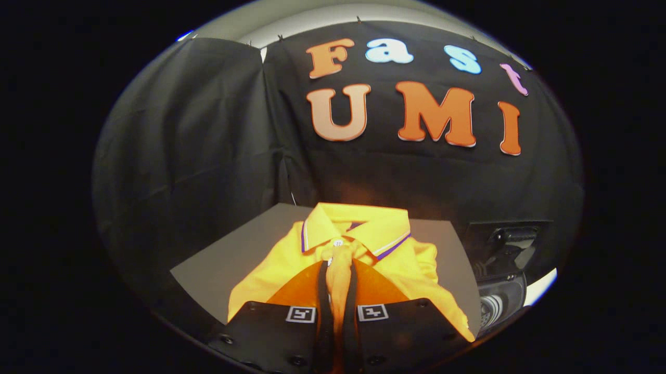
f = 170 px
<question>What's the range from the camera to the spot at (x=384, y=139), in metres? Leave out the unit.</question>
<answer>0.696</answer>
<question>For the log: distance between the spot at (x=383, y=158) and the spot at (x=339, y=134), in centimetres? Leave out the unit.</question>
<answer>24.4</answer>
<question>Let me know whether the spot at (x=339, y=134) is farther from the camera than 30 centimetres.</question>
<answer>Yes.</answer>
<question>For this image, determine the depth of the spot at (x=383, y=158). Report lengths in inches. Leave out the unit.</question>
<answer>28.8</answer>
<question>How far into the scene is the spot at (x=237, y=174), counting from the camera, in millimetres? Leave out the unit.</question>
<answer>658</answer>
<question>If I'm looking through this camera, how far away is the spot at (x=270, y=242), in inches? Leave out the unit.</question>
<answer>11.1</answer>
